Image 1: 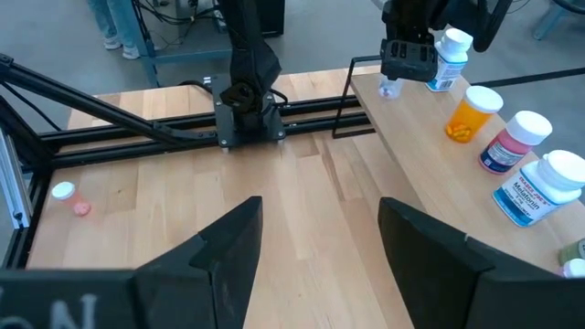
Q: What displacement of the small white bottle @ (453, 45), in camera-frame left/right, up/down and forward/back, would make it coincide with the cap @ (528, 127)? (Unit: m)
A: 0.031 m to the right, 0.128 m down, 0.094 m back
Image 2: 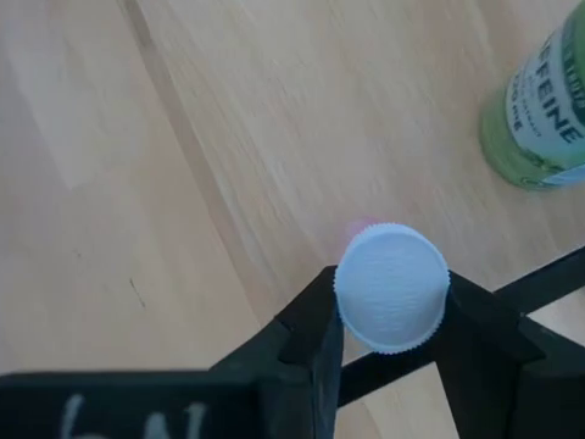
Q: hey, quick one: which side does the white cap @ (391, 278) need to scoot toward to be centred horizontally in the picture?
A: left
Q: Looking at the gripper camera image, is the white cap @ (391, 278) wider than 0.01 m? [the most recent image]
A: yes
